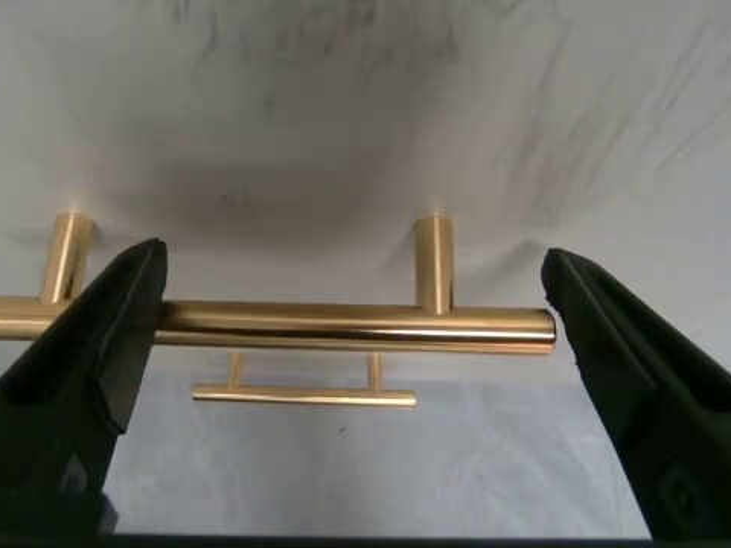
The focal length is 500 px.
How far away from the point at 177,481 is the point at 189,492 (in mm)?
15

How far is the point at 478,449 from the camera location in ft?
1.571

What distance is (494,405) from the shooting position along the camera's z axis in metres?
0.490

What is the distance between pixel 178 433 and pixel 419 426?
23.0 cm

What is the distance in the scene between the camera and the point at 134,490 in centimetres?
43.7

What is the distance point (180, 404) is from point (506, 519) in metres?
0.320

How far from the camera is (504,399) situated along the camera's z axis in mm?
491

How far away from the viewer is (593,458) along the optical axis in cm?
48.4

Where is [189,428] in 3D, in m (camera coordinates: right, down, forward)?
(-0.169, 0.149, 0.465)

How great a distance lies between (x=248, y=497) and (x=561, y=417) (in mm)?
303

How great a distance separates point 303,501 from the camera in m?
0.450

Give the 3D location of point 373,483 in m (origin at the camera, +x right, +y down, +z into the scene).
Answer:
(0.007, 0.193, 0.461)

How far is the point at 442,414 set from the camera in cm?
48.5

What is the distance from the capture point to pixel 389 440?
475 millimetres

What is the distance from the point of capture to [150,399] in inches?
18.46

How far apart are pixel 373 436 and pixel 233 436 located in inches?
5.25

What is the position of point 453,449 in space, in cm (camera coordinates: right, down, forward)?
(8.1, 16.6, 47.7)
